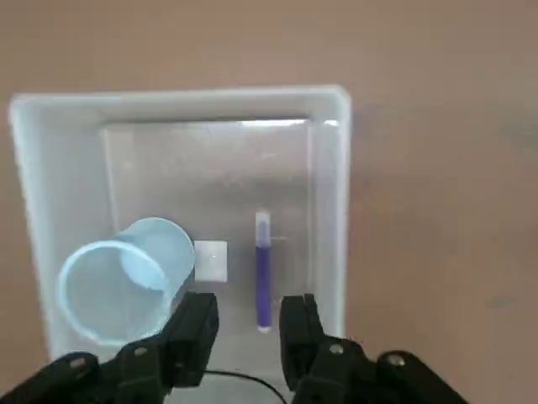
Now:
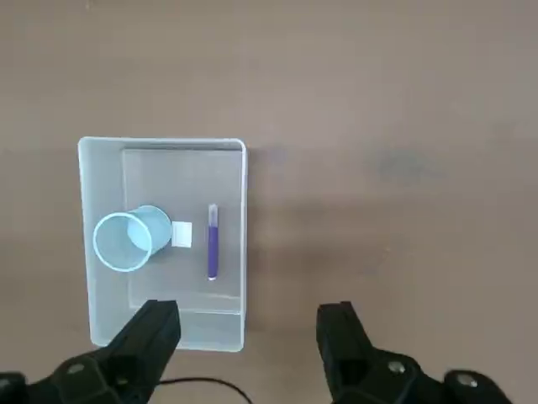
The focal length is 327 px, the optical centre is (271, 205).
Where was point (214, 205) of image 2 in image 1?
[265, 213]
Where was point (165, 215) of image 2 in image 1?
[182, 231]
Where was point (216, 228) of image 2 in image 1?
[267, 250]
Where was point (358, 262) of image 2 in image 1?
[494, 288]
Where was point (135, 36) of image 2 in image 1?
out of view
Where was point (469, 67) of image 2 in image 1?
out of view
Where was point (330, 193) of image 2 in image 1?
[454, 182]
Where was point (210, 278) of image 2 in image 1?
[262, 327]
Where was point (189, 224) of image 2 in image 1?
[223, 244]
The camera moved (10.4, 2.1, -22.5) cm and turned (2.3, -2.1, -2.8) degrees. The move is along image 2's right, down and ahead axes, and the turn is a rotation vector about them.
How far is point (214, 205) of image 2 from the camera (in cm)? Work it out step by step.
In image 1: (265, 213)
Lens distortion: small
Without the rotation = (265, 213) rotated by (-2.3, 2.1, 2.8) degrees = (276, 226)
Parallax in x = 276 - 214 = 62 px
Pixels from centre = 276 - 271 = 5 px
Depth = (focal length · move right - pixels from centre · move ahead) / parallax = (327 · 10.4 - 5 · (-22.5)) / 62 = (3400.8 - (-112.5)) / 62 = 3513.3 / 62 = 56.7 cm
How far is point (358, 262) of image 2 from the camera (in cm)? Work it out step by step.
In image 1: (494, 288)
Lens distortion: small
Without the rotation = (494, 288) rotated by (-2.3, 2.1, 2.8) degrees = (510, 316)
Parallax in x = 510 - 358 = 152 px
Pixels from centre = 510 - 271 = 239 px
Depth = (focal length · move right - pixels from centre · move ahead) / parallax = (327 · 10.4 - 239 · (-22.5)) / 152 = (3400.8 - (-5377.5)) / 152 = 8778.3 / 152 = 57.8 cm
